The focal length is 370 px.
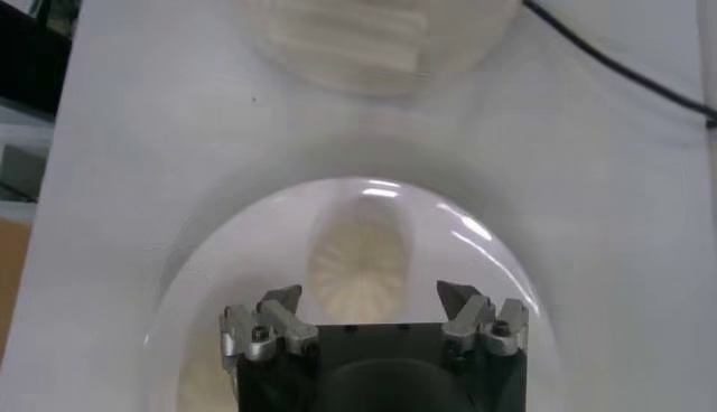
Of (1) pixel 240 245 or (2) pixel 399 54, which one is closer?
(1) pixel 240 245

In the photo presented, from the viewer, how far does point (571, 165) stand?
334mm

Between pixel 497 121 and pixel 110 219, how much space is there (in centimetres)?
34.0

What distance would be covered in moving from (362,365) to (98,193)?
0.280 metres

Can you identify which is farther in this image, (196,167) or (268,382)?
(196,167)

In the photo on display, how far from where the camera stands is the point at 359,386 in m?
0.123

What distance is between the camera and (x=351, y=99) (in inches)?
12.93

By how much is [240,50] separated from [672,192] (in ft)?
1.354

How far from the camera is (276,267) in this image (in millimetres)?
294

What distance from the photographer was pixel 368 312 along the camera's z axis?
0.982 ft

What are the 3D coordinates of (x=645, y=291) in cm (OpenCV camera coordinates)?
(24.7, 7.1, 32.1)

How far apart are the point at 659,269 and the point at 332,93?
1.077 feet

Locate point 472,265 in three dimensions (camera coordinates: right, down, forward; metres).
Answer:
(0.091, 0.046, 0.308)

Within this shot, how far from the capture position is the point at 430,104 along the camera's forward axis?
333mm

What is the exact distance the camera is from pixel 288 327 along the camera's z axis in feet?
0.507

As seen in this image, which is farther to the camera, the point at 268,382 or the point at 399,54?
the point at 399,54

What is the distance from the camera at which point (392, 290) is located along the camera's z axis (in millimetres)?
303
